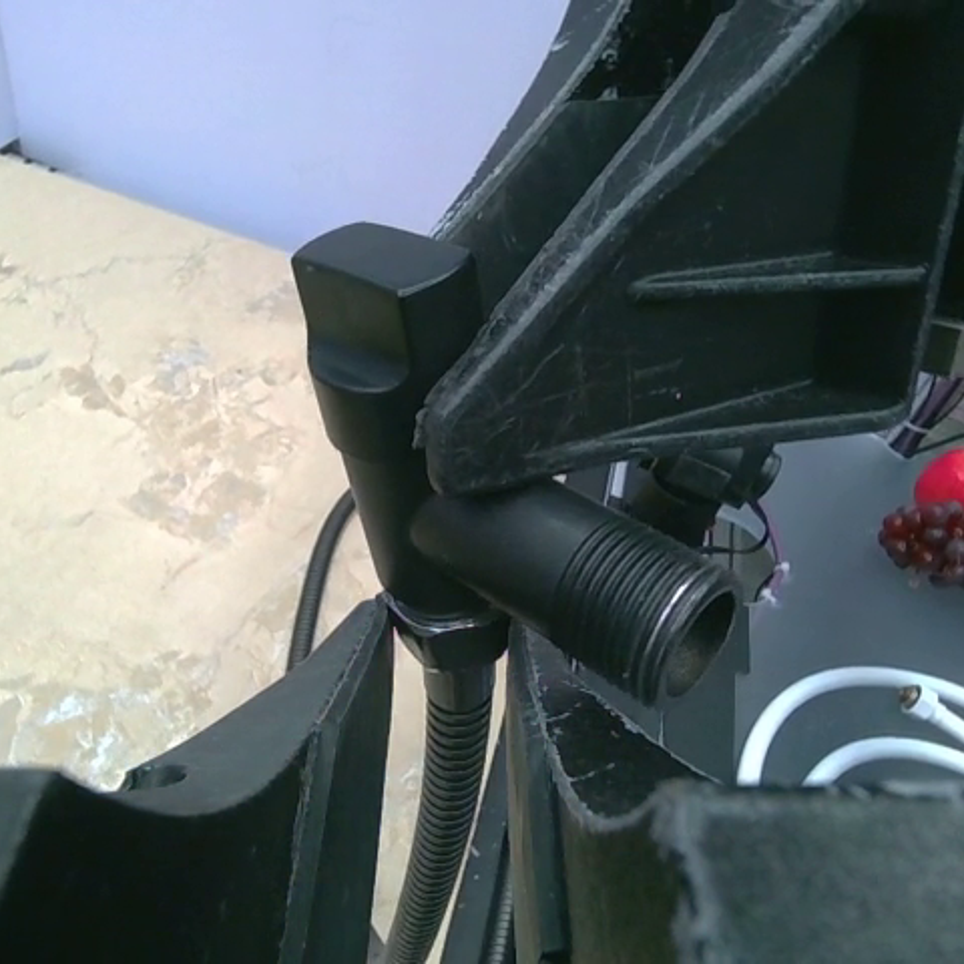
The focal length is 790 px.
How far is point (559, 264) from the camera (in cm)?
10.1
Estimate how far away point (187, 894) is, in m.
0.05
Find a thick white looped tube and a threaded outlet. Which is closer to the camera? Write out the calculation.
Thick white looped tube: pixel (882, 748), depth: about 52.9 cm
Threaded outlet: pixel (645, 607), depth: about 9.0 cm
Compare the depths: 9.0 < 52.9
Answer: threaded outlet
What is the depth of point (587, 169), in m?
0.13
